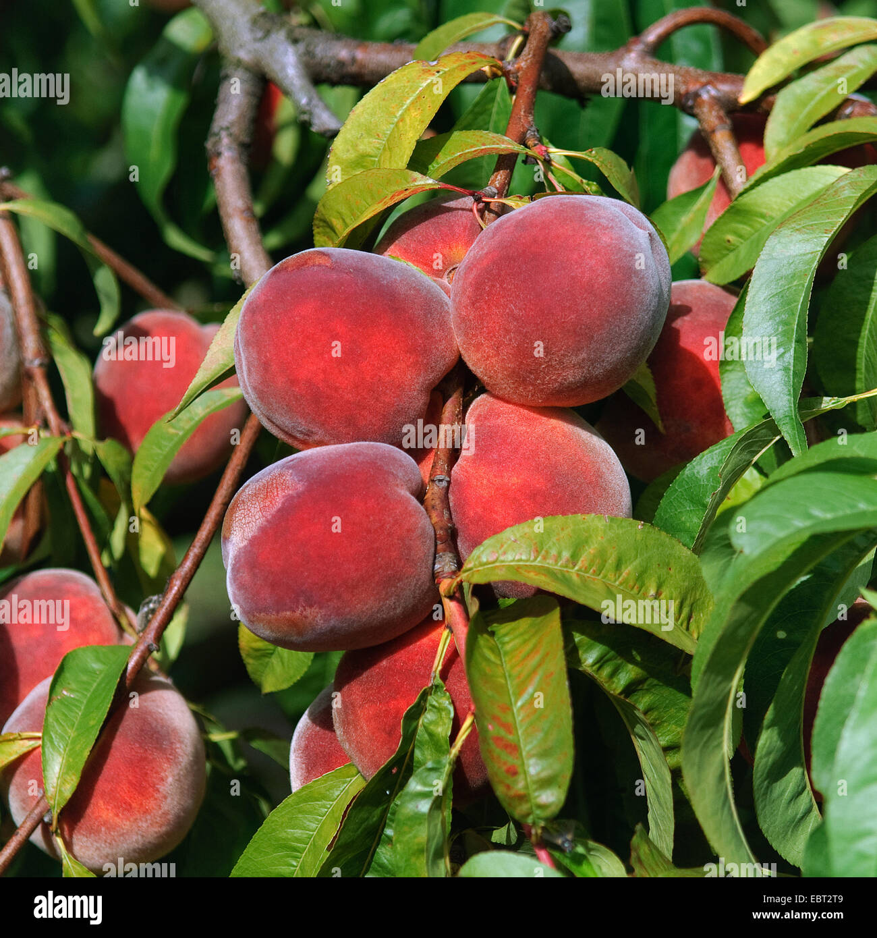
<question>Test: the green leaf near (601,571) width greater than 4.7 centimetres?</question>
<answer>No.</answer>
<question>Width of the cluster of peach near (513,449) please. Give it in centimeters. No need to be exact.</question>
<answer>Approx. 14 centimetres.</answer>
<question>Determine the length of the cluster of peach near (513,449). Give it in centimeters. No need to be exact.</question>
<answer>Approx. 21 centimetres.</answer>
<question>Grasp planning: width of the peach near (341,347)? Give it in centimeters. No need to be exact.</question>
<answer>Approx. 7 centimetres.</answer>
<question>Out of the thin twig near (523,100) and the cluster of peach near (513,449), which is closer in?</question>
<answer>The cluster of peach.</answer>
